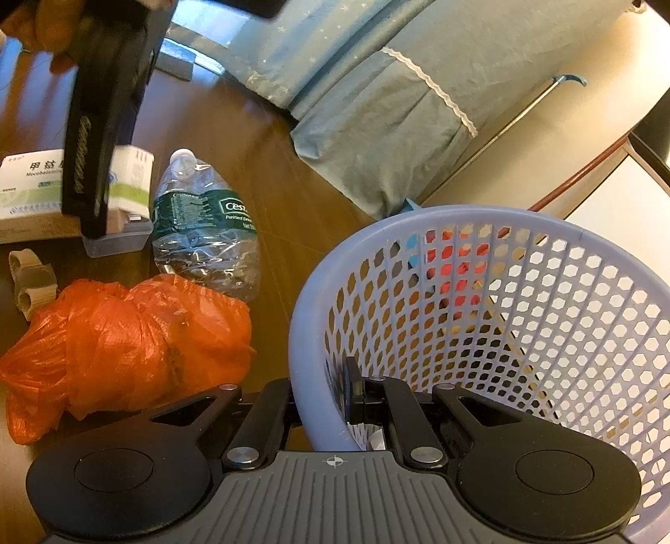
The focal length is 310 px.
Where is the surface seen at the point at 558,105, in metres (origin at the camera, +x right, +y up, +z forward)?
(0.686, 0.583, 0.654)

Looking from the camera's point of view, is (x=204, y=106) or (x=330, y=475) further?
(x=204, y=106)

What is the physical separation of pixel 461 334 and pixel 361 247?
122mm

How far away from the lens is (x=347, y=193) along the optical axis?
2.552 feet

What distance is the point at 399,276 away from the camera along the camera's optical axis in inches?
7.19

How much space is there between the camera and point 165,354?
0.128m

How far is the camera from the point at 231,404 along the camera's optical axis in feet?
0.266

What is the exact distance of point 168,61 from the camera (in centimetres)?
56.0

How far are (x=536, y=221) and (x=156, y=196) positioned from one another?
0.325 metres

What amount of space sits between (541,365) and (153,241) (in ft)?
1.097

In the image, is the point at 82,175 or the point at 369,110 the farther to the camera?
the point at 369,110

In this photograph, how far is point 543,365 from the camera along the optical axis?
0.210 metres

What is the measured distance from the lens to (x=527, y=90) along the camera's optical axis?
1.973 feet

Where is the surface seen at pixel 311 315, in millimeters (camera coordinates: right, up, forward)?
(-9, -8, 116)

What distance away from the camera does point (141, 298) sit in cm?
13.8

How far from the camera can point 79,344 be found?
0.318ft

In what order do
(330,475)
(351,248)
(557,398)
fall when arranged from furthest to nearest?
(557,398) > (351,248) > (330,475)

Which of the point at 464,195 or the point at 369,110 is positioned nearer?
the point at 369,110

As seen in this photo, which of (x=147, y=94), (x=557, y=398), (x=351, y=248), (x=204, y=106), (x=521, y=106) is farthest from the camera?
(x=521, y=106)

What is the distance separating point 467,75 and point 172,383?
0.844 m

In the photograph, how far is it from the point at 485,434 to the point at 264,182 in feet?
1.669

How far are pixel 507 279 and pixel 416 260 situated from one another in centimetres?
7.0

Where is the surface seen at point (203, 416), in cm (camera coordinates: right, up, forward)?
(-3.3, -3.1, 7.0)
